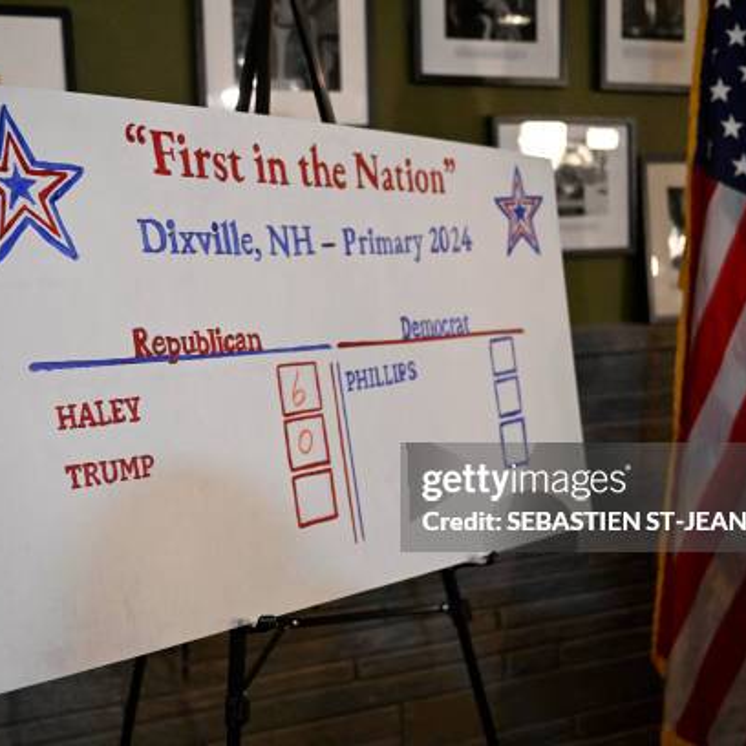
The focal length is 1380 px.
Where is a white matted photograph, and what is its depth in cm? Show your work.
Position in the image: (664, 234)
Edges: (662, 320), (664, 159)
Apparent span = √((664 - 662)² + (320 - 159)²) = 161 px
Actual span ≈ 37.8 cm
Depth = focal length × actual span / apparent span = 1380 × 37.8 / 161 = 324.0 cm
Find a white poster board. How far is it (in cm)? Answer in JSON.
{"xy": [253, 339], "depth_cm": 209.5}
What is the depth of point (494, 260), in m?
2.475
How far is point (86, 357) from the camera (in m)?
1.928
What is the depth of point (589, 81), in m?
3.173
